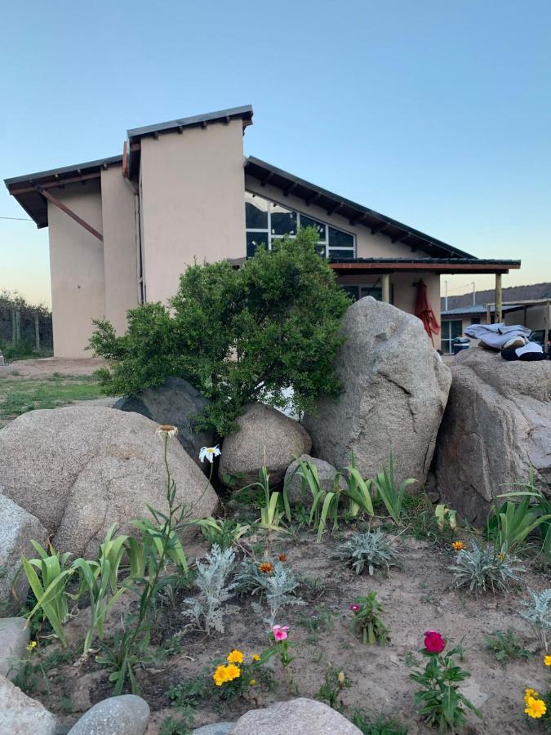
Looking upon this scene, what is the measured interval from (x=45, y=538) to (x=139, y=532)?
1.69ft

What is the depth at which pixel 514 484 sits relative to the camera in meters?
3.67

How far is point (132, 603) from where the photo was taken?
285 cm

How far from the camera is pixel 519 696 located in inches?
83.8

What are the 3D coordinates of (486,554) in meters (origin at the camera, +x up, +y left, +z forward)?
(-0.98, -1.10, 2.91)

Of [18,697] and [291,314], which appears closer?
[18,697]

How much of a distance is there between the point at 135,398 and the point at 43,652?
249cm

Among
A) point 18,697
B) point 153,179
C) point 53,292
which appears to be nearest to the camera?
point 18,697

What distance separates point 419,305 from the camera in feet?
52.5

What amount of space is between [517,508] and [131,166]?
1514cm

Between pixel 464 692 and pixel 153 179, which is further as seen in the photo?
pixel 153 179

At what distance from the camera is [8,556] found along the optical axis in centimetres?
267

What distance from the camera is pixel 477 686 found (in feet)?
7.14

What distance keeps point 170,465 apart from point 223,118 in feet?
43.7

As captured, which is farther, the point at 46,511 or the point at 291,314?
the point at 291,314

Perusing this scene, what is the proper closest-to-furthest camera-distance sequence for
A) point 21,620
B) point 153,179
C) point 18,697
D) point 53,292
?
point 18,697
point 21,620
point 153,179
point 53,292

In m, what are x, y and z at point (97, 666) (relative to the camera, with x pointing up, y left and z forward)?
(-1.26, 0.75, 2.34)

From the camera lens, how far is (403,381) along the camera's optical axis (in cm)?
414

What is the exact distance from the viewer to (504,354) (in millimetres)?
4543

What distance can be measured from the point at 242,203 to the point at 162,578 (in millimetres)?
13706

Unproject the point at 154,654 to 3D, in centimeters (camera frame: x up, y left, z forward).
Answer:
(-121, 51, 234)

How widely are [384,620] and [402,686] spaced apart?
0.45 m

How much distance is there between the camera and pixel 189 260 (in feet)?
50.3
